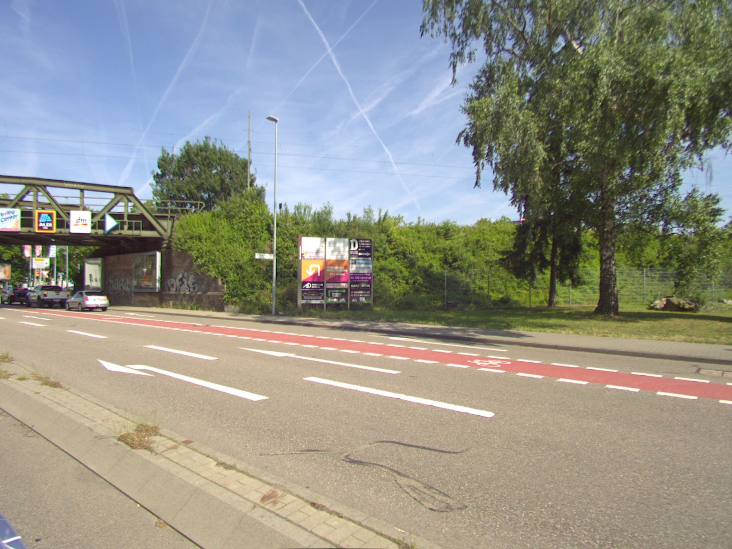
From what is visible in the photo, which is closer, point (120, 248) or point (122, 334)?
point (122, 334)

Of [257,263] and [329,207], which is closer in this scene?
[257,263]

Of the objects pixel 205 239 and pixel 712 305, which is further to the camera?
pixel 205 239

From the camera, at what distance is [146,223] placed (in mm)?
32865

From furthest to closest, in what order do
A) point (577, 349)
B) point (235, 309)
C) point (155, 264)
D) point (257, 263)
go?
point (155, 264), point (257, 263), point (235, 309), point (577, 349)

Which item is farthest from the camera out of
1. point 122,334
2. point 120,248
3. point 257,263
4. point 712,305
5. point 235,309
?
point 120,248

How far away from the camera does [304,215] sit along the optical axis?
33.7 m

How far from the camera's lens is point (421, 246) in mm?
34003

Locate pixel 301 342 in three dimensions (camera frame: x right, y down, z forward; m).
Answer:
(-1.85, 1.89, 12.97)

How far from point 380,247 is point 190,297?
1331 cm

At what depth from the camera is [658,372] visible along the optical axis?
9.20 metres

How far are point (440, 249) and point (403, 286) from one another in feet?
18.3

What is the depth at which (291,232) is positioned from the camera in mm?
31294

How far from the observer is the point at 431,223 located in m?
36.7

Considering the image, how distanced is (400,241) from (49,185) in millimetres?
24747

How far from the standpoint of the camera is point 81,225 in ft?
100

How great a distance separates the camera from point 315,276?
937 inches

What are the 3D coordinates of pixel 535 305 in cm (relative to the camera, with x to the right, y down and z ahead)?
(971, 174, 2693)

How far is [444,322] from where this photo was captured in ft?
61.3

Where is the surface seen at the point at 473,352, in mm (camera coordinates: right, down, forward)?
(2654, 1884, 11609)

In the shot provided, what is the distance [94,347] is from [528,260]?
65.6 ft

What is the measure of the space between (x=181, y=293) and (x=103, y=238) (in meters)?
8.83

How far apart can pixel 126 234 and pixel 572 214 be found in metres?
28.3
